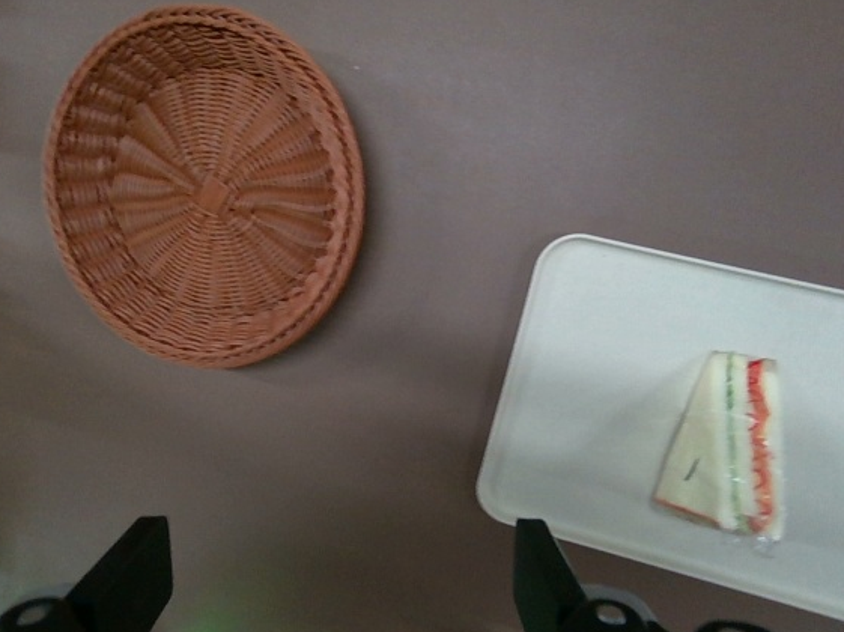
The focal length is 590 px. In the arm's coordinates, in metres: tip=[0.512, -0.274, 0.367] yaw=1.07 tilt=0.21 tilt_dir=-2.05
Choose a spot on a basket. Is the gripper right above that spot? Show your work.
Basket: at (202, 184)
Where the gripper would land: (461, 326)
Offset right in the picture ≈ -0.232 m
Offset up in the picture ≈ 0.127 m
Picture right, in the arm's axes = (cos(yaw), sin(yaw)) = (cos(1.07), sin(1.07)) = (0.480, 0.877)
Picture up, in the arm's axes = (-sin(yaw), cos(yaw)) = (-0.877, 0.480)
Move = offset right × picture right + offset up × picture up = -0.232 × (0.480, 0.877) + 0.127 × (-0.877, 0.480) = (-0.223, -0.143) m
New position = tip + move = (0.512, -0.274) + (-0.223, -0.143) = (0.289, -0.417) m
Length of the move = √((-0.223)² + (-0.143)²) = 0.265 m
Lined up (within 0.02 m)? 0.265 ≥ 0.02, so no
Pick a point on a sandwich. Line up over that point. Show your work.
Sandwich: at (727, 462)
Where the gripper would land: (461, 326)
Offset right in the picture ≈ 0.224 m
Offset up in the picture ≈ -0.112 m
Picture right, in the arm's axes = (cos(yaw), sin(yaw)) = (cos(1.07), sin(1.07)) = (0.480, 0.877)
Picture up, in the arm's axes = (-sin(yaw), cos(yaw)) = (-0.877, 0.480)
Move = offset right × picture right + offset up × picture up = 0.224 × (0.480, 0.877) + (-0.112) × (-0.877, 0.480) = (0.206, 0.143) m
New position = tip + move = (0.512, -0.274) + (0.206, 0.143) = (0.718, -0.131) m
Length of the move = √(0.206² + 0.143²) = 0.251 m
Lined up before moving (within 0.02 m)? 0.251 ≥ 0.02, so no
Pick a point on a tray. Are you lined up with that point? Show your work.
Tray: at (582, 405)
Where the gripper would land: (461, 326)
Offset right in the picture ≈ 0.105 m
Offset up in the picture ≈ -0.068 m
Picture right, in the arm's axes = (cos(yaw), sin(yaw)) = (cos(1.07), sin(1.07)) = (0.480, 0.877)
Picture up, in the arm's axes = (-sin(yaw), cos(yaw)) = (-0.877, 0.480)
Move = offset right × picture right + offset up × picture up = 0.105 × (0.480, 0.877) + (-0.068) × (-0.877, 0.480) = (0.110, 0.059) m
New position = tip + move = (0.512, -0.274) + (0.110, 0.059) = (0.622, -0.215) m
Length of the move = √(0.110² + 0.059²) = 0.125 m
Lined up (within 0.02 m)? 0.125 ≥ 0.02, so no
